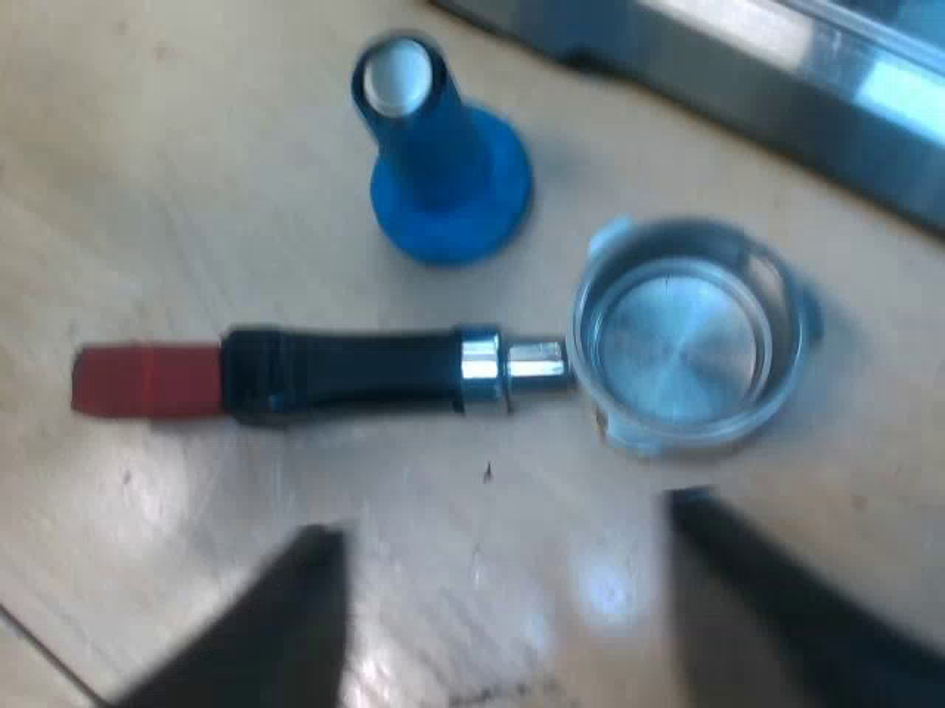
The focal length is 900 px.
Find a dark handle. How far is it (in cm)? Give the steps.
Position in the image: (281, 375)
Edge pixels: (223, 376), (461, 376)
Span in the image = 461 - 223 = 238 px
Actual span ≈ 6.8 cm
Distance = focal length × actual span / span in the image = 900 × 6.8 / 238 = 25.7 cm
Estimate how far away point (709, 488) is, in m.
0.26
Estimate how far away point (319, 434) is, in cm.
27.9
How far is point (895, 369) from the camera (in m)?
0.25
